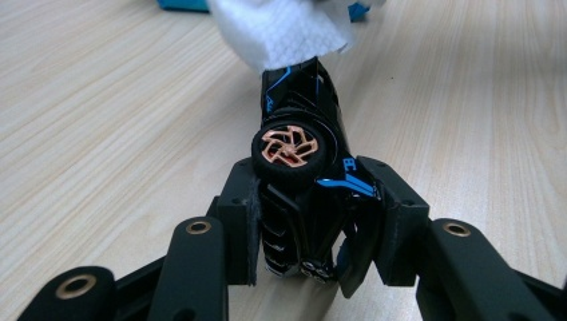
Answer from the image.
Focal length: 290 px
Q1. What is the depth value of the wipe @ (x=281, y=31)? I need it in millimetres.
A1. Approx. 113 mm.

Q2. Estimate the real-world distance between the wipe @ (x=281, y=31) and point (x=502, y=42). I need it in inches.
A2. Approx. 9.5 in.

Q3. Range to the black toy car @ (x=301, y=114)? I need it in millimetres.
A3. Approx. 87 mm.

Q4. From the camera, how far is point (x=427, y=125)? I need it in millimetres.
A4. Approx. 187 mm.

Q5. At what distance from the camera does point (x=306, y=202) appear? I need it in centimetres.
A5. Approx. 7.5 cm.

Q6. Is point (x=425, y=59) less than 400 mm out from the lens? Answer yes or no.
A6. Yes.

